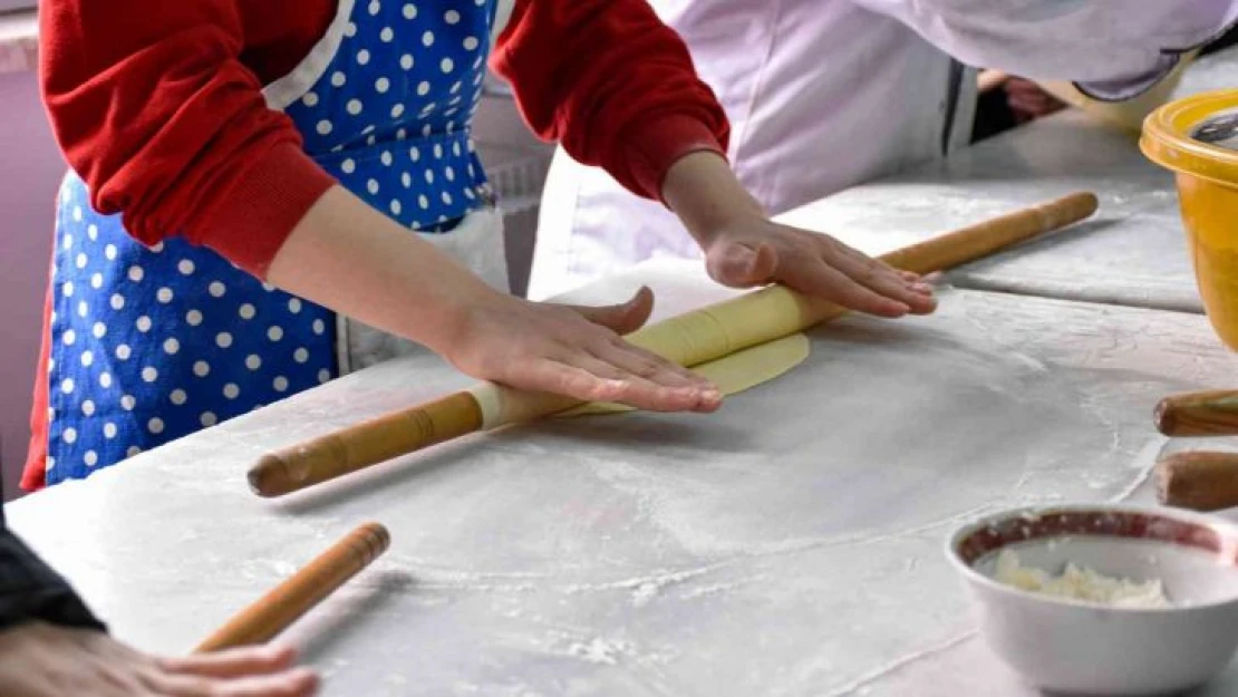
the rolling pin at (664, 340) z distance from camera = 170cm
